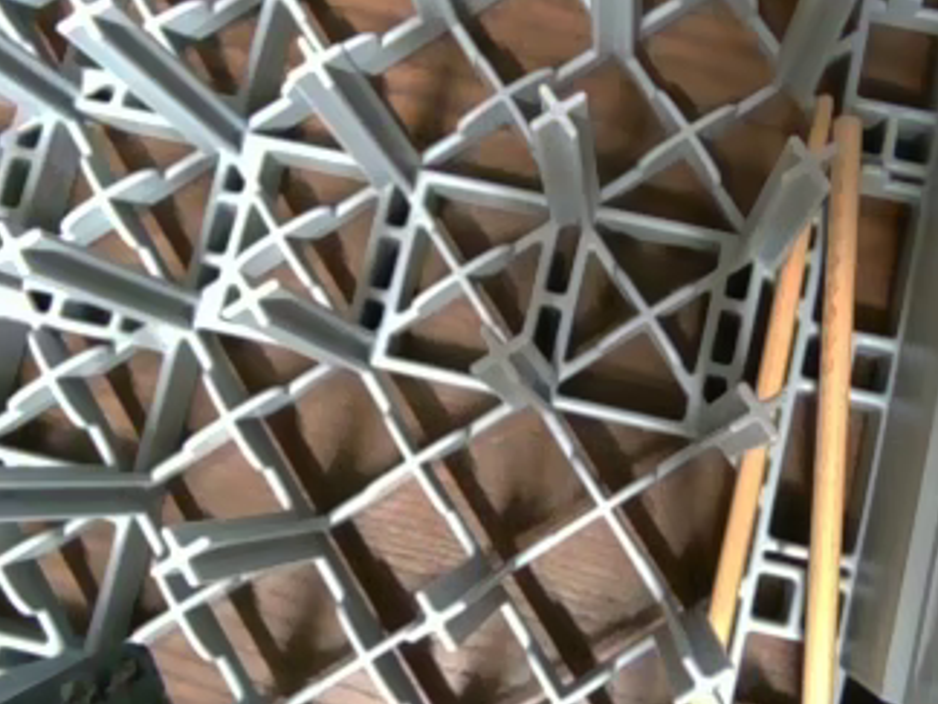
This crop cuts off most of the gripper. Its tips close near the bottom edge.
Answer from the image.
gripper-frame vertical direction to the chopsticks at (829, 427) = Down
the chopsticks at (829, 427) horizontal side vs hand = Right
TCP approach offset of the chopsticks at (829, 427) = 146mm
